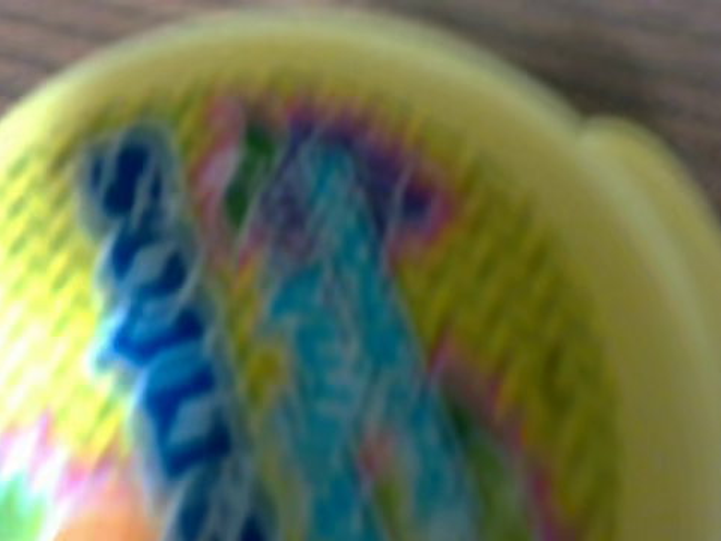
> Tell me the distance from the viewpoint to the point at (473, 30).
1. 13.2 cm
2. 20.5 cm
1.
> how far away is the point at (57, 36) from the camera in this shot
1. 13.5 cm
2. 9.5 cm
1.
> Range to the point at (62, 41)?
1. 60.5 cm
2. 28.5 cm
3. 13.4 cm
3.
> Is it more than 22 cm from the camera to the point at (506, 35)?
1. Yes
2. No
2.
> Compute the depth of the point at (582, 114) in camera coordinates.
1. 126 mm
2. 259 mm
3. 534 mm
1.
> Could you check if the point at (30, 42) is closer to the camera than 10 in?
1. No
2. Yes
2.
